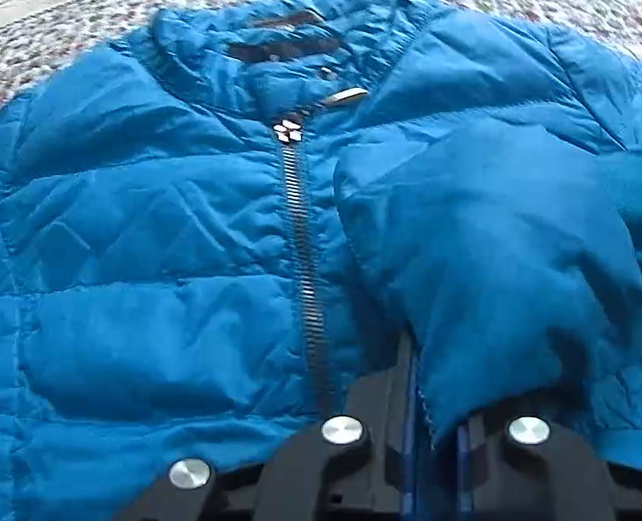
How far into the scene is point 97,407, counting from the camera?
approx. 16 centimetres

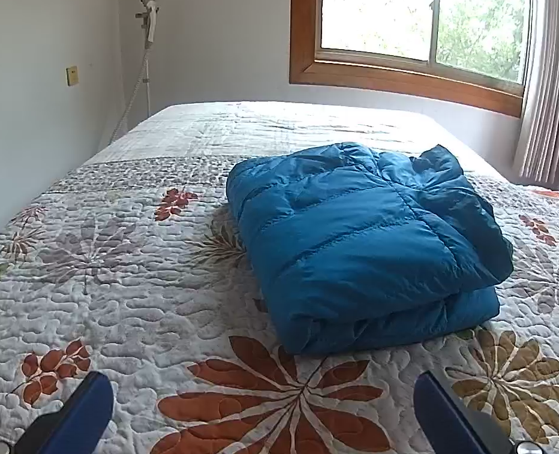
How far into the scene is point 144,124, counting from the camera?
approx. 106 centimetres

